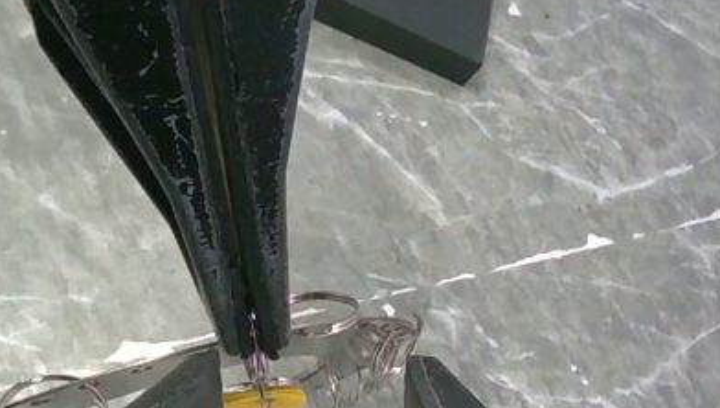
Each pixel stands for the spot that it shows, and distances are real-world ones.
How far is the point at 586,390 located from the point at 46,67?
0.35m

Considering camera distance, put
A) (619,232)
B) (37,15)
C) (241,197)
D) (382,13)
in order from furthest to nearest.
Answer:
(619,232) > (382,13) > (37,15) > (241,197)

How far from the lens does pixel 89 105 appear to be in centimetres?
16.0

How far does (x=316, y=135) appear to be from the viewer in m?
0.47

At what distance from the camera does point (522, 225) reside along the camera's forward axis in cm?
50.1

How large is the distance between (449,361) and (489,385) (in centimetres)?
2.8

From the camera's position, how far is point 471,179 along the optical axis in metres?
0.50

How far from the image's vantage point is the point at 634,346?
495 mm

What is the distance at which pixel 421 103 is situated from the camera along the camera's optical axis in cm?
50.9

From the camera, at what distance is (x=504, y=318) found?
0.47 meters

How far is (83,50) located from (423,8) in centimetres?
41.8

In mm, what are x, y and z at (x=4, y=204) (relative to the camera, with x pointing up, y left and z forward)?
(-1, 170, 378)

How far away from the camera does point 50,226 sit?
1.253ft

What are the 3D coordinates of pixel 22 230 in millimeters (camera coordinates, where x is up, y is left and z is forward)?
(-13, 161, 376)

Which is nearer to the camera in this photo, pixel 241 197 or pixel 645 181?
pixel 241 197

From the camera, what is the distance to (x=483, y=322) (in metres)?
0.46

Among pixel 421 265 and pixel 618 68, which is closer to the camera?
pixel 421 265

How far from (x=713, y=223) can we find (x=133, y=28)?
543 mm

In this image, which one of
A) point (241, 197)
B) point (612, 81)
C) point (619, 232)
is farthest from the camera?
point (612, 81)

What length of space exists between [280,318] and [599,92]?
1.575 ft

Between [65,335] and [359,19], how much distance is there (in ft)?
0.84

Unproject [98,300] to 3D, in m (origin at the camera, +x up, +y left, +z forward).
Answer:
(-0.046, 0.125, 0.376)

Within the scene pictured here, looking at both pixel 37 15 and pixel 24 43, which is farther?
pixel 24 43
